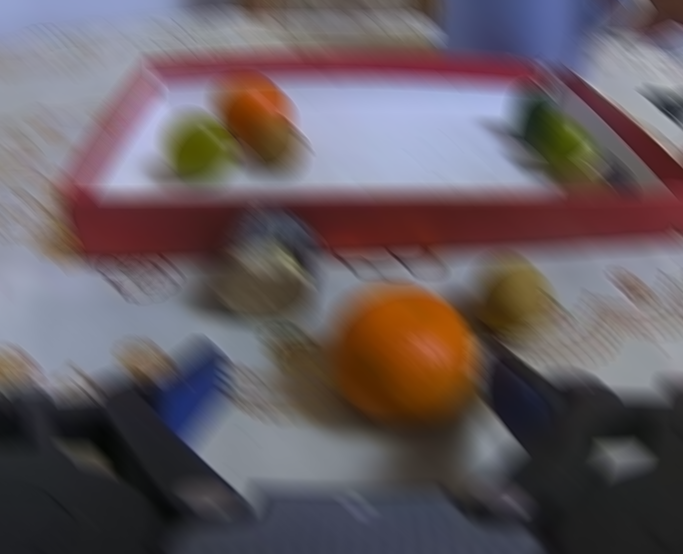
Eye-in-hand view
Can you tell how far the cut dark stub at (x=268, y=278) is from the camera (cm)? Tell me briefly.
Roughly 17cm from the viewpoint.
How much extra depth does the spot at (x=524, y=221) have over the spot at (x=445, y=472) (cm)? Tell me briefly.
Just about 7cm.
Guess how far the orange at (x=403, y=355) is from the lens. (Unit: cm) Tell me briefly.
Roughly 14cm from the viewpoint.
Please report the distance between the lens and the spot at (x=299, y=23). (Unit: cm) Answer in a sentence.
It's 58cm away.
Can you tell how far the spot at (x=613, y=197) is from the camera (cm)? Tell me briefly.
21cm.
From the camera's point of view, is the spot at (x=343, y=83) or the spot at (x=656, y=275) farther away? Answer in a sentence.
That would be the spot at (x=343, y=83).
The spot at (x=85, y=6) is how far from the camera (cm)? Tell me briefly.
74cm or so.
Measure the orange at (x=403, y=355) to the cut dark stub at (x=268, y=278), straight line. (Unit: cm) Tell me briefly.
Roughly 6cm in a straight line.
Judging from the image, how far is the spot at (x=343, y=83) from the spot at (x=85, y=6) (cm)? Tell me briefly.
approx 71cm
